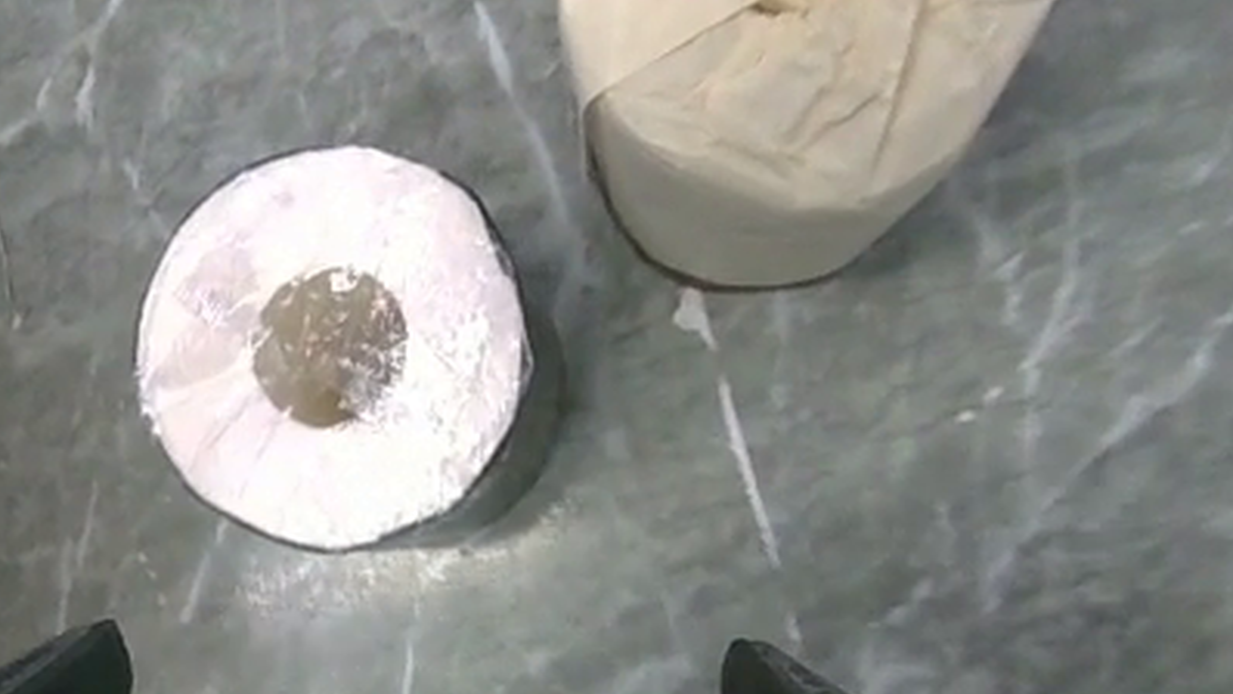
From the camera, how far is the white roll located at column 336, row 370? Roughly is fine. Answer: Roughly 30cm.
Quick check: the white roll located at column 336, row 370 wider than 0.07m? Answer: Yes.
